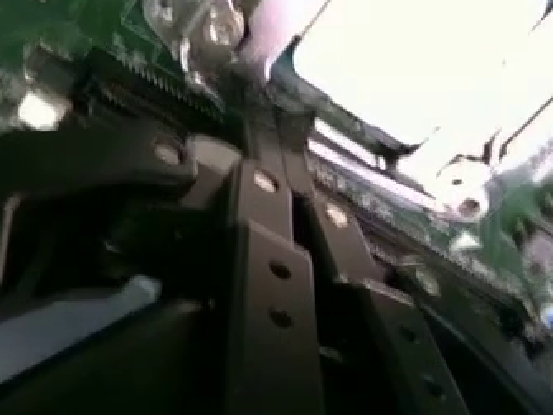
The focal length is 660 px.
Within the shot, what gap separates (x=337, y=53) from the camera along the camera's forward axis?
14.4cm

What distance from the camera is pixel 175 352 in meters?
0.08

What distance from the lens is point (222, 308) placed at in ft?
0.28

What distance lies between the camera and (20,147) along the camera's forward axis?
92 millimetres

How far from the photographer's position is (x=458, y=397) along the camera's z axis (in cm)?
8.7

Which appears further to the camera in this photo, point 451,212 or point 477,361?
point 451,212

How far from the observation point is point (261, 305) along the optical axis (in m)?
0.08

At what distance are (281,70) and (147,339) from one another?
83 mm

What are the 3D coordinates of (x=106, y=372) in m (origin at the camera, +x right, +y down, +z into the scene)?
(-0.019, 0.018, 0.073)

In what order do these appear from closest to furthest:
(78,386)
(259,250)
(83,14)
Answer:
(78,386) < (259,250) < (83,14)

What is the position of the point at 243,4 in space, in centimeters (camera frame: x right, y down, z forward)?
(-0.7, -4.3, 13.8)

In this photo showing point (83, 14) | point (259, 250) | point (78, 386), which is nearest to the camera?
point (78, 386)

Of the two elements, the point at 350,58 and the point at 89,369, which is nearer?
the point at 89,369

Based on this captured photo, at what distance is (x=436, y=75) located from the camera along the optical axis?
149 millimetres

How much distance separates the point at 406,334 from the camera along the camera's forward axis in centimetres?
9.5

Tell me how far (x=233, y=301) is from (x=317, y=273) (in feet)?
0.09

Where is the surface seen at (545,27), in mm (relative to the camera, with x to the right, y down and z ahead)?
(58, -39, 145)

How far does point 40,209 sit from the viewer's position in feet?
0.29

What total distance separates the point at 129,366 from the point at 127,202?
34mm

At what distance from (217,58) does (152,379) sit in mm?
88

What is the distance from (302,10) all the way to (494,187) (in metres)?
0.07

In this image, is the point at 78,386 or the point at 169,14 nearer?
the point at 78,386
